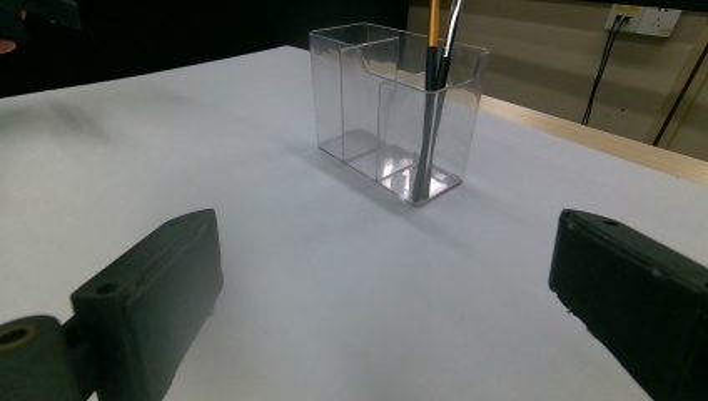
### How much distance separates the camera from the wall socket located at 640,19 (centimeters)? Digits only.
107.2

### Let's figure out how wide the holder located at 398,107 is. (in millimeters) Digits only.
129

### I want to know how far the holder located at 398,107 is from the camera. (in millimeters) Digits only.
233

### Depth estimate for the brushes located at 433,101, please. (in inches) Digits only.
8.4

